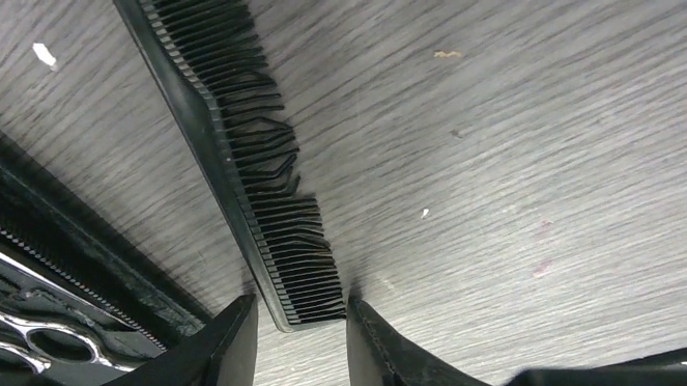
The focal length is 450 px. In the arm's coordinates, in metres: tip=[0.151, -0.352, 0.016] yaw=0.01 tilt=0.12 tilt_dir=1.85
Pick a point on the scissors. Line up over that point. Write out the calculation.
Scissors: at (61, 342)
Going straight down, the gripper lands at: (298, 302)
Error right in the picture ≈ -0.089 m
Error up in the picture ≈ -0.025 m
Picture right, in the arm's axes = (cos(yaw), sin(yaw)) = (cos(0.01), sin(0.01)) = (1.000, 0.010)
Picture up, in the arm's axes = (-sin(yaw), cos(yaw)) = (-0.010, 1.000)
Move = error right × picture right + error up × picture up = -0.089 × (1.000, 0.010) + (-0.025) × (-0.010, 1.000) = (-0.089, -0.026) m
Goal = tip + move = (0.151, -0.352) + (-0.089, -0.026) = (0.062, -0.378) m
Distance to move = √((-0.089)² + (-0.026)²) = 0.093 m
Lined up before the move (within 0.02 m)? 0.093 ≥ 0.02, so no
